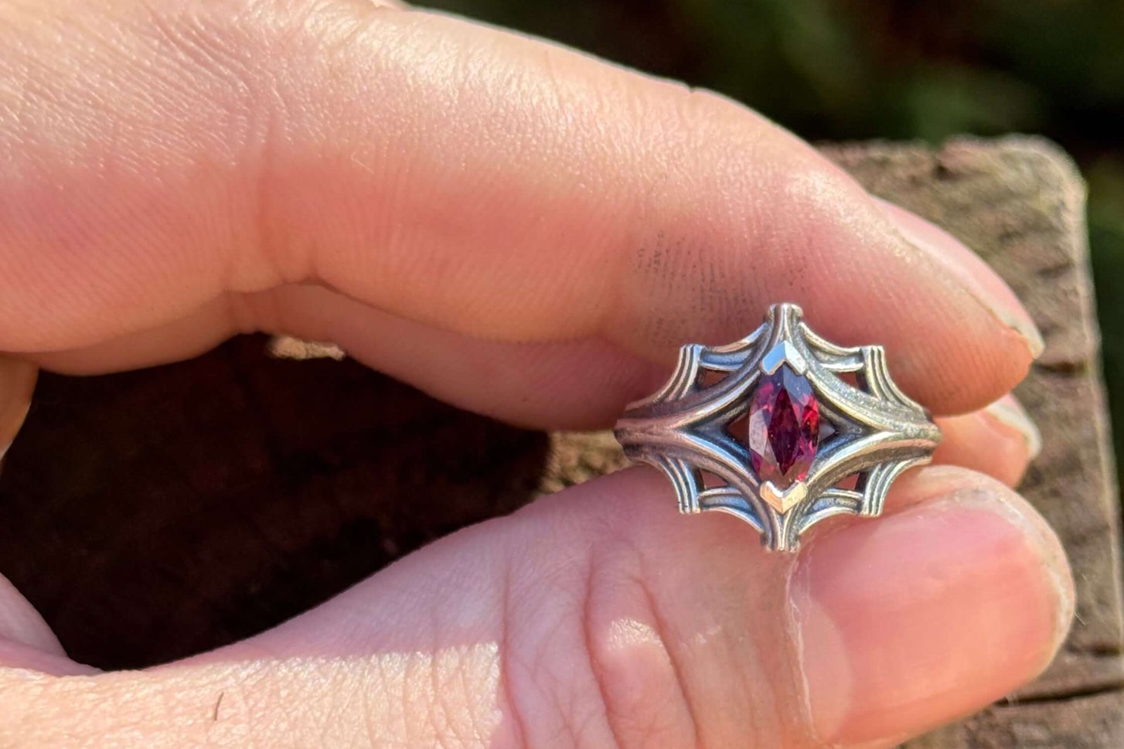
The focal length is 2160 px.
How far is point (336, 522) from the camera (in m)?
0.15
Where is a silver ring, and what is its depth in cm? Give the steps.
Position in the image: (781, 429)
Edge pixels: (616, 429), (938, 429)
Size in pixels = 938 - 616 = 322 px
Real size ≈ 2.0 cm
Distance from the camera = focal length × real size / size in pixels = 2160 × 2.0 / 322 = 13.4 cm
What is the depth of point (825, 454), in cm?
13.3
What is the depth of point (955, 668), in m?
0.13
